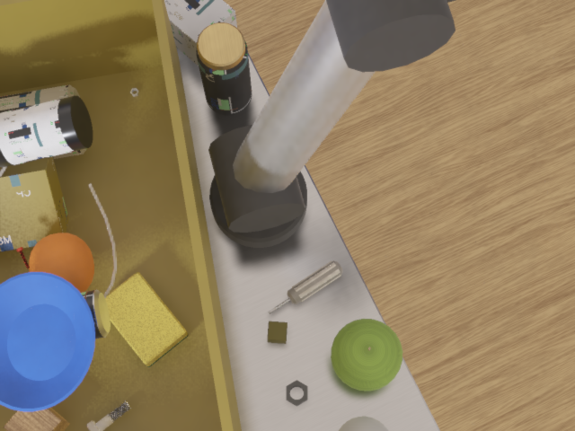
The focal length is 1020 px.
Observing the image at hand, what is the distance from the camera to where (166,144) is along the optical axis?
50.88 inches

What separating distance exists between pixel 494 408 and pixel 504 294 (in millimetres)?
222

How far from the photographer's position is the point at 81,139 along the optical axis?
111.7 cm

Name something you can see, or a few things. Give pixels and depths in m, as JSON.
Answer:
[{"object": "block", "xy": [277, 332], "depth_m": 1.204}, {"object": "sponge", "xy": [144, 320], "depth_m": 1.199}]

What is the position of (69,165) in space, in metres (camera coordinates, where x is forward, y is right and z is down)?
(1.285, -0.276, -0.063)

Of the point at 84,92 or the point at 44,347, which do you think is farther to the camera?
the point at 84,92

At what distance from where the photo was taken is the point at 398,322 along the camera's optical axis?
1968 millimetres

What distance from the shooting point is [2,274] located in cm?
124.6

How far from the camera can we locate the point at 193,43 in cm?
125.9

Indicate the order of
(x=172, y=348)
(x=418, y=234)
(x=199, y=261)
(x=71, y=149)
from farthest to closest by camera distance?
1. (x=418, y=234)
2. (x=172, y=348)
3. (x=71, y=149)
4. (x=199, y=261)

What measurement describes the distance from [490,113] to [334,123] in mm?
1170

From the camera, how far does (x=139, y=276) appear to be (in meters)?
1.21

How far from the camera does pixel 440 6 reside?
2.541 feet

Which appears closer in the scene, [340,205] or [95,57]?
[95,57]

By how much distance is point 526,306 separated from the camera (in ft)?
6.48

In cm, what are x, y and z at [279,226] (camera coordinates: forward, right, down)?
(122.8, -0.9, 1.4)

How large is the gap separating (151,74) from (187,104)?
0.207 feet

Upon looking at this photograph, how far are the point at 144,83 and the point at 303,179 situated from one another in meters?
0.25
